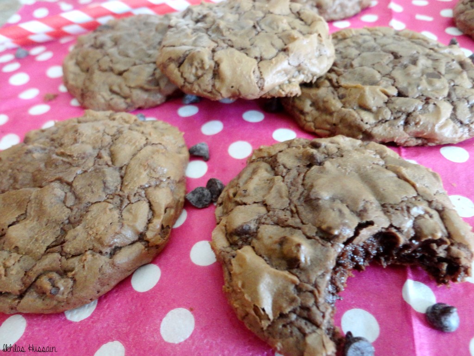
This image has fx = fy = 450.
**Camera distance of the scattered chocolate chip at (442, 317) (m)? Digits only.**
0.141

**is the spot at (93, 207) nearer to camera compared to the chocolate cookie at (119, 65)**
yes

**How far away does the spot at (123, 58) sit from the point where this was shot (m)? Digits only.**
0.224

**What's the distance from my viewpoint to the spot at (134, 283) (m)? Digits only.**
0.160

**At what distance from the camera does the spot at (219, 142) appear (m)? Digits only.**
0.207

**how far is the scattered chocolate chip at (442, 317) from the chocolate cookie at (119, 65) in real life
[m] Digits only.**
0.178

